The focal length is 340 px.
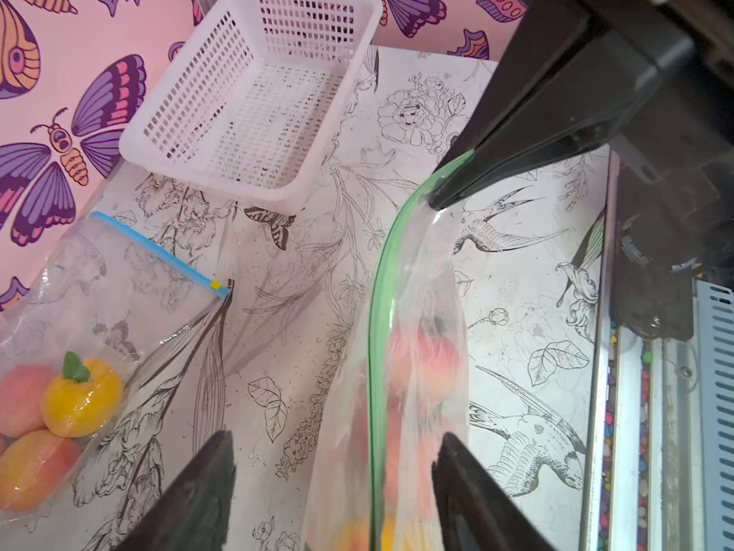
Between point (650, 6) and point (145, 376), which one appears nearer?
point (650, 6)

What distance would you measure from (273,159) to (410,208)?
0.417 metres

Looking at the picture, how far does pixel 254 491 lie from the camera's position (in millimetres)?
356

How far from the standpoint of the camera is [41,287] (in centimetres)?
44.7

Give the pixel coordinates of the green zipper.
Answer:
(373, 329)

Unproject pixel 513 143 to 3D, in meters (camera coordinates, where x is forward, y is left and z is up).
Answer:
(0.133, -0.055, 0.047)

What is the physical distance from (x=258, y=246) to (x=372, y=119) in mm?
260

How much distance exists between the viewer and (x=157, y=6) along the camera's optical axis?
547 mm

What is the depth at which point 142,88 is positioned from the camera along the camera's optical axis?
22.04 inches

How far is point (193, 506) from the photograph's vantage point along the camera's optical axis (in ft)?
0.226

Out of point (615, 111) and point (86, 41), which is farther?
point (86, 41)

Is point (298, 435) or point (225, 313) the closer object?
point (298, 435)

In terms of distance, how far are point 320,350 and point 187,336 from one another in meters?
0.172

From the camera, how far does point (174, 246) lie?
464mm

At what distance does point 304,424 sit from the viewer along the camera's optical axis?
0.378 meters

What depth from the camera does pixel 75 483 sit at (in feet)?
1.181

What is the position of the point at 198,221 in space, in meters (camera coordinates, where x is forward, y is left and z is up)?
(0.477, 0.248, 0.074)

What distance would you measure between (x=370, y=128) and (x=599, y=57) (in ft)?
1.466
